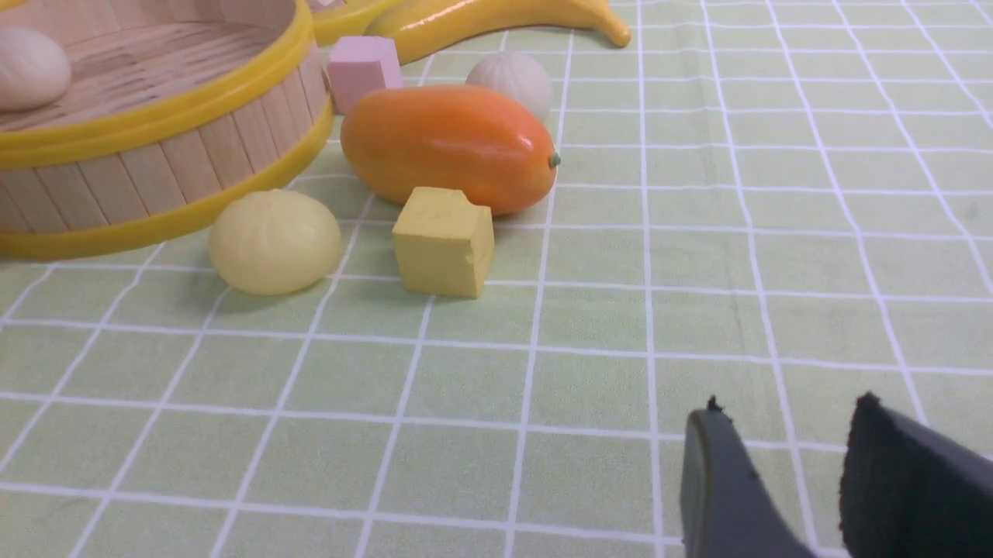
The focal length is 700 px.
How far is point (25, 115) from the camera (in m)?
0.404
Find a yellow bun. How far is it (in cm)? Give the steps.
Location: (274, 233)
Opposite edges: (209, 250), (340, 234)
Size in the image = √((340 − 209)² + (250 − 234)²) = 132 px
Physical size ≈ 5.7 cm
Distance from the camera = focal length × physical size ÷ size in the image = 700 × 5.7 ÷ 132 = 30.2 cm
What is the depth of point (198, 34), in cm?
47.2
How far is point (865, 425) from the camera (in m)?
0.110
